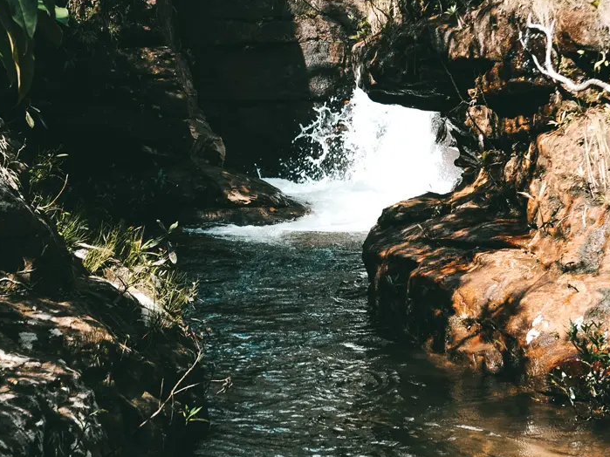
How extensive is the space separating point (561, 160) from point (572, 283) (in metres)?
1.20

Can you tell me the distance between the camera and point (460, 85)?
8506 mm

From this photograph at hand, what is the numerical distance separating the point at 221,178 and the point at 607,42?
8.32 meters

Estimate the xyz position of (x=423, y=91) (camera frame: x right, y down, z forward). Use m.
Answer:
(1.33, -1.54, 9.14)

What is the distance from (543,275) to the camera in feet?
20.5

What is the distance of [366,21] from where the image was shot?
36.0 ft

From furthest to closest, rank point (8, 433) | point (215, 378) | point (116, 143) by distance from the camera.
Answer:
point (116, 143) > point (215, 378) > point (8, 433)

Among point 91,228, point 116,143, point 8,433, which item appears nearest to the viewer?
point 8,433

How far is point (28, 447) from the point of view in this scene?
3402mm

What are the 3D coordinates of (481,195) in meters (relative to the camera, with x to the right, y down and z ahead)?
(1.77, -0.33, 8.21)

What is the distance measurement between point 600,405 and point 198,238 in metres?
7.43

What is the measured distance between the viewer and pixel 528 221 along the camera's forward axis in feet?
23.3

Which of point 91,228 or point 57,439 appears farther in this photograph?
point 91,228

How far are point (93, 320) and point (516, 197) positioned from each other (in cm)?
458

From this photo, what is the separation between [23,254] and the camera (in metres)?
4.52

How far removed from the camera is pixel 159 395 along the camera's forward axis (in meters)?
4.69

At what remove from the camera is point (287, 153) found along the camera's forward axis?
17658mm

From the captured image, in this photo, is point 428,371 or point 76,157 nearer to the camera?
point 428,371

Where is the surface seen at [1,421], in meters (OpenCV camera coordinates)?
(-1.24, 0.79, 3.39)

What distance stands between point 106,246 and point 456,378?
2.79m

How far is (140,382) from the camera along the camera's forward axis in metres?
4.60

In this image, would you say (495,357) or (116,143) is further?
(116,143)

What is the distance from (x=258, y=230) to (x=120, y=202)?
7.95 ft
